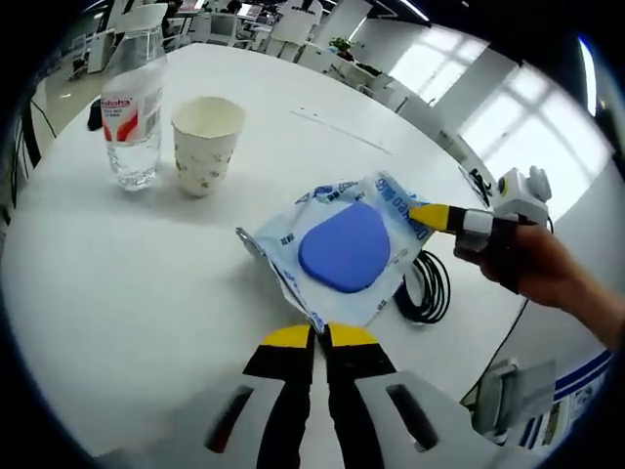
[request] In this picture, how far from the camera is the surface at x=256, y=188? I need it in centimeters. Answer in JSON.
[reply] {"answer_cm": 22.4}
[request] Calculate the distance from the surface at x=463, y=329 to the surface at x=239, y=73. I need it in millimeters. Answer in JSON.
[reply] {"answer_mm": 769}
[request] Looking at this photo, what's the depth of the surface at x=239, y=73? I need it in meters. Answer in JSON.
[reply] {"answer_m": 0.393}
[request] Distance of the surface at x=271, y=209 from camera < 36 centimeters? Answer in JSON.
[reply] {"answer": true}
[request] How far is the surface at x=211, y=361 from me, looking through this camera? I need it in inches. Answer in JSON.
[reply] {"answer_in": 4.6}
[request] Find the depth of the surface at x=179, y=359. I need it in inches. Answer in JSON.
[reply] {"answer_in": 4.1}
